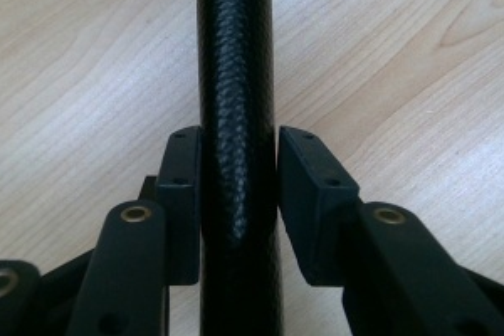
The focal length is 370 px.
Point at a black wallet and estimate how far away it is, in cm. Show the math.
Location: (236, 61)
Endpoints: (202, 136), (272, 135)
Size in the image = sqrt((272 - 202)**2 + (136 - 135)**2) = 70 px
Physical size ~ 2.0 cm
Depth = focal length * physical size / size in the image = 370 * 2.0 / 70 = 10.6 cm
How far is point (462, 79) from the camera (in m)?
0.171
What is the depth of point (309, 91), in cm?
18.0
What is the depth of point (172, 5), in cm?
19.6
